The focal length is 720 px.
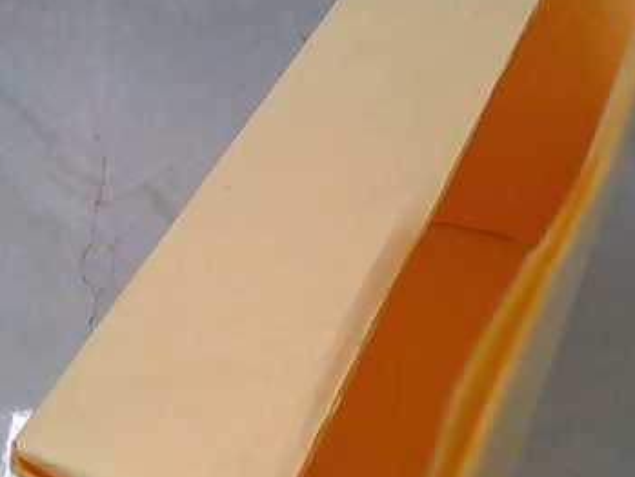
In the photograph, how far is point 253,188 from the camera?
111mm

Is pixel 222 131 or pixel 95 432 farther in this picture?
pixel 222 131

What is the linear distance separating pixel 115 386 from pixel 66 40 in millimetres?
264

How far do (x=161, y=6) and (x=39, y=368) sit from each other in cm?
18.6

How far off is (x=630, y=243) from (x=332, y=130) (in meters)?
0.151

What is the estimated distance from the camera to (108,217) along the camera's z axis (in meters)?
0.248

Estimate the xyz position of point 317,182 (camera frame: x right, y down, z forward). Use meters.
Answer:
(0.000, -0.008, 0.110)

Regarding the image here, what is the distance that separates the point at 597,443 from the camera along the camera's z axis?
0.192 meters

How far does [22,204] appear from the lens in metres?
0.254

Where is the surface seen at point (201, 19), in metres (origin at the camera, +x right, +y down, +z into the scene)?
(-0.052, -0.096, 0.320)

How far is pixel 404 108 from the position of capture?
0.119 meters

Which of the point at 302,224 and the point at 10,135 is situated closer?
the point at 302,224

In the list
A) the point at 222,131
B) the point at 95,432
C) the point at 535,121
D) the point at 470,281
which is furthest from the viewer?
the point at 222,131

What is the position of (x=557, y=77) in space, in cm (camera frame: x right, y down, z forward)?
(5.5, -3.7, 17.5)

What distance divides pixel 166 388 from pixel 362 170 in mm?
45

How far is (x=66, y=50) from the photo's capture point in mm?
311

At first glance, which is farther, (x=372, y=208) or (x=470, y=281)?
(x=470, y=281)

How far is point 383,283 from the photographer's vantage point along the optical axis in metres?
0.094

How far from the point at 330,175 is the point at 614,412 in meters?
0.130

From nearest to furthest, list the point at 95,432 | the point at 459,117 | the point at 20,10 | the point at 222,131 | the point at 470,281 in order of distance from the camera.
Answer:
the point at 95,432 → the point at 459,117 → the point at 470,281 → the point at 222,131 → the point at 20,10

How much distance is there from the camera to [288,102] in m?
0.125

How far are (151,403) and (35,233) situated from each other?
17.8cm

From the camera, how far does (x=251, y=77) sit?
0.960 feet
